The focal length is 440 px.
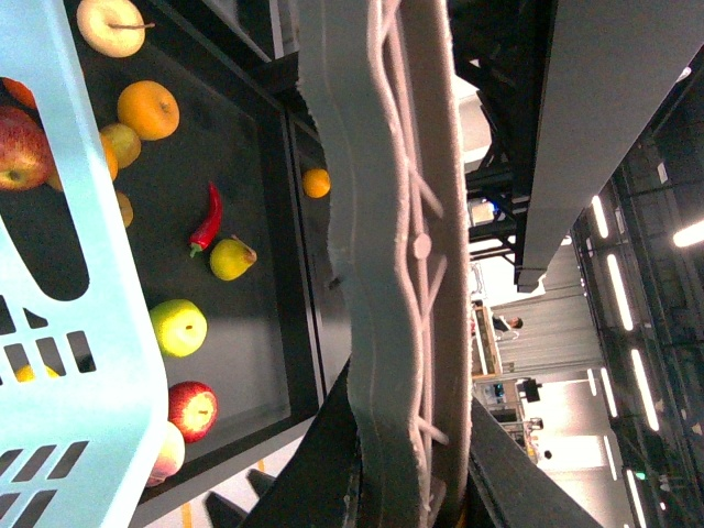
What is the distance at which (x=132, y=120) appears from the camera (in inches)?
23.75

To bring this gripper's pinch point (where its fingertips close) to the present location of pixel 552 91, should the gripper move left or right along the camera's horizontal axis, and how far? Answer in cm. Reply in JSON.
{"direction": "right", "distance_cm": 16.6}

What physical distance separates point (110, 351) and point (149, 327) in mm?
23

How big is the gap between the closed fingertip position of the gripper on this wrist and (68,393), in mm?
209

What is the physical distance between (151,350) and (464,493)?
190 millimetres

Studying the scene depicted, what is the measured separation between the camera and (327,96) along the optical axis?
2.59 inches

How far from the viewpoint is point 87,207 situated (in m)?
0.202

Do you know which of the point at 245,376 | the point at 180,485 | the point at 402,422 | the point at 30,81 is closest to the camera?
the point at 402,422

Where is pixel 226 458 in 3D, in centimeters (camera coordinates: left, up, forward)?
(18.0, -27.3, 62.6)

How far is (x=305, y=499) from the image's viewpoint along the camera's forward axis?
60mm

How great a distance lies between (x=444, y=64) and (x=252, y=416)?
0.791 metres

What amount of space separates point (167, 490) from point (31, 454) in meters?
0.323

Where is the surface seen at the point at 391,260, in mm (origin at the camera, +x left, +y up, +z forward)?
(-6, 1, 63)

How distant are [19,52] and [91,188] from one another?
0.066m

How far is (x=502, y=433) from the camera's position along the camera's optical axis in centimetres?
7.3

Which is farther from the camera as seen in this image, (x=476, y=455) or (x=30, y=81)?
(x=30, y=81)

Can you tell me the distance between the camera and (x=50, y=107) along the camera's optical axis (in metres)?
0.194

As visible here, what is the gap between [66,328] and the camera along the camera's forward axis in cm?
22.4

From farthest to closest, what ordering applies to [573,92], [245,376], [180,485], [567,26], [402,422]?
[245,376] → [180,485] → [573,92] → [567,26] → [402,422]

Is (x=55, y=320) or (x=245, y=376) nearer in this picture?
(x=55, y=320)

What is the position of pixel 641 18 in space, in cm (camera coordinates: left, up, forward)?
(-18.6, 16.0, 27.9)

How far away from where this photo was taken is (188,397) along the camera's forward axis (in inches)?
22.60

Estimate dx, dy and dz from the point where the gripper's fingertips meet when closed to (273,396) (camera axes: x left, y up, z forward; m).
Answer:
(0.161, -0.229, 0.753)

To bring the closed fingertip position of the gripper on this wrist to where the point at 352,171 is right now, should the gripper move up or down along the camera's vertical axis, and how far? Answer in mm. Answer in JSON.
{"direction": "up", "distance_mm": 36}

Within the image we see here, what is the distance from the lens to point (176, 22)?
67.8 cm

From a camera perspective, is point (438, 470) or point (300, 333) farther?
point (300, 333)

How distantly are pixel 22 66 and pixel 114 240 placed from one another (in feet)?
0.279
